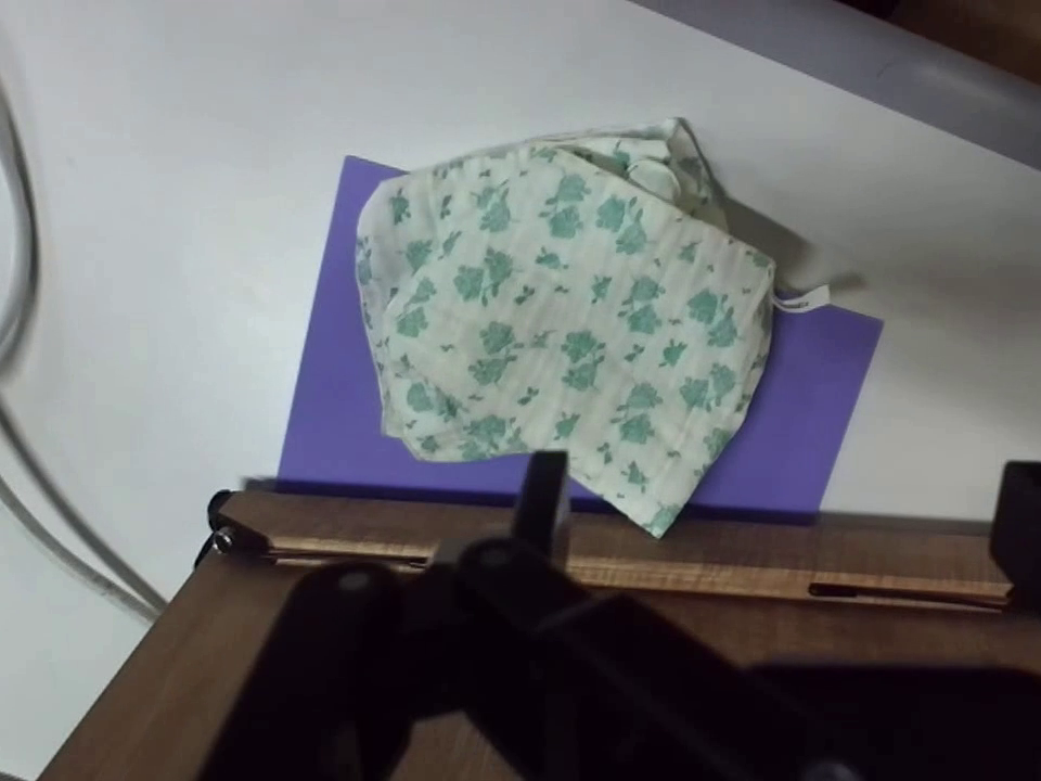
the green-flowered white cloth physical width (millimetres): 177
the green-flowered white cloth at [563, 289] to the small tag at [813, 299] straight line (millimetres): 107
